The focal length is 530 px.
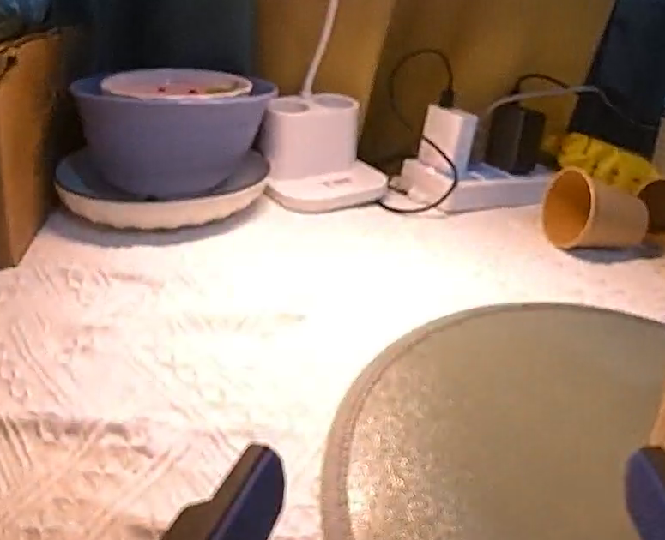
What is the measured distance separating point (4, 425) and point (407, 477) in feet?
0.553

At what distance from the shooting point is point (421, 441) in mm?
204

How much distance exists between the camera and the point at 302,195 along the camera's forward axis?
1.367ft

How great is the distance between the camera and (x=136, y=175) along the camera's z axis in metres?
0.352

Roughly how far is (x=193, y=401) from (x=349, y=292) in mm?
126

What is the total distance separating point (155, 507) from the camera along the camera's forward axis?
16.4cm

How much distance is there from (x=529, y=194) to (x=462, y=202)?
0.090 metres

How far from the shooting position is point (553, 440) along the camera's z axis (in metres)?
0.207

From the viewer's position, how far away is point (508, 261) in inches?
14.76

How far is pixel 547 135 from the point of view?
0.541m

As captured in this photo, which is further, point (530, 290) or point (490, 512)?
point (530, 290)

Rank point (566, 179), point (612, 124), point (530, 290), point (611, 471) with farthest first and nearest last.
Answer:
point (612, 124)
point (566, 179)
point (530, 290)
point (611, 471)

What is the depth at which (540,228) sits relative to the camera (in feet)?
1.474

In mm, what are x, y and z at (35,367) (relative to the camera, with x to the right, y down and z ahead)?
(-142, 40, 217)

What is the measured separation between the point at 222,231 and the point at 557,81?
352 millimetres

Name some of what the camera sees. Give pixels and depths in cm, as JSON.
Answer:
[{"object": "round grey mat", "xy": [506, 476], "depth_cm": 18.8}]

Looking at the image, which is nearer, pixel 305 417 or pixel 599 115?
pixel 305 417

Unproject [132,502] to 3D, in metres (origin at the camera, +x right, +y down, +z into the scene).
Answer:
(-0.074, 0.078, 0.163)
